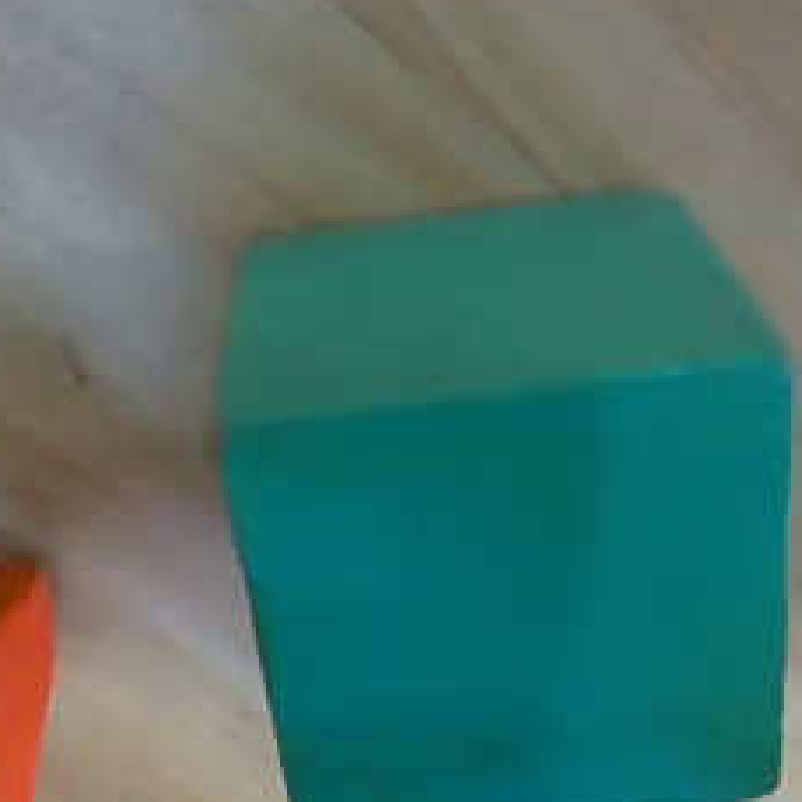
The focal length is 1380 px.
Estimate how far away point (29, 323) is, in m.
0.134
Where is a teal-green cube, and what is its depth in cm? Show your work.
Location: (506, 425)
Edges: (240, 548), (790, 485)
Size in pixels = √((790 - 240)² + (548 - 485)²) = 554 px
True size ≈ 3.9 cm
Distance = focal length · true size / size in pixels = 1380 · 3.9 / 554 = 9.7 cm
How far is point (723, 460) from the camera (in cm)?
9.7
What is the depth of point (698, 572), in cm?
10.1
